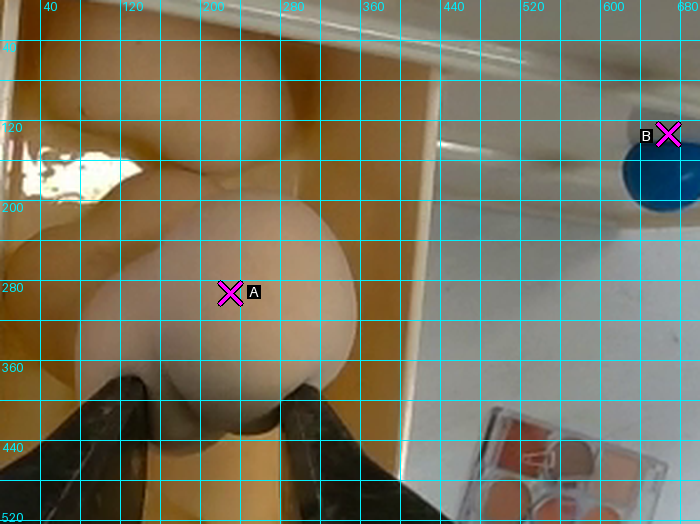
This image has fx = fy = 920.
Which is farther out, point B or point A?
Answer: point B
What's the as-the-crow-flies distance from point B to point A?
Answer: 0.114 m
